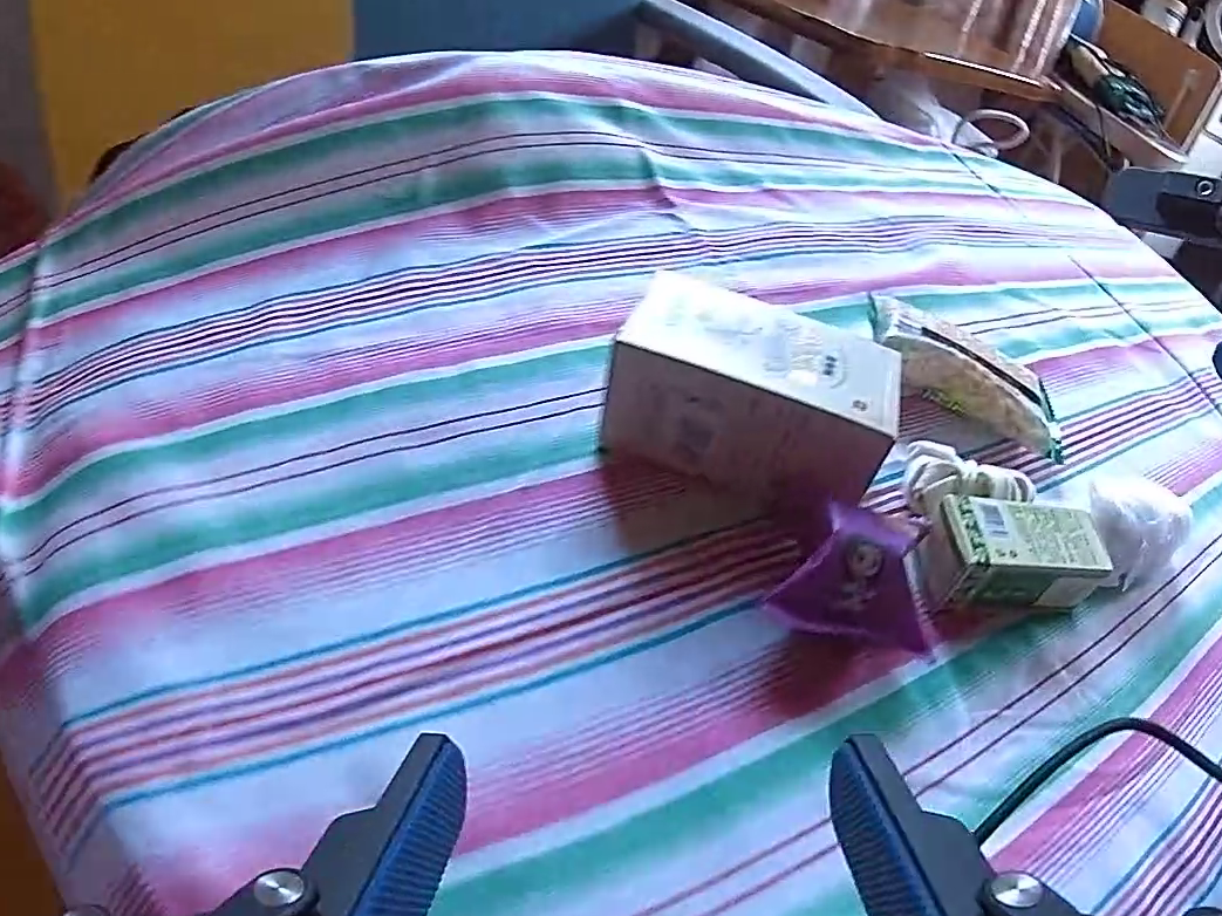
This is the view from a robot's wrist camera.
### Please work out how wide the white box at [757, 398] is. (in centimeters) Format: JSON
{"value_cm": 6.9}

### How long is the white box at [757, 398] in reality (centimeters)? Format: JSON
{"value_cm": 9.7}

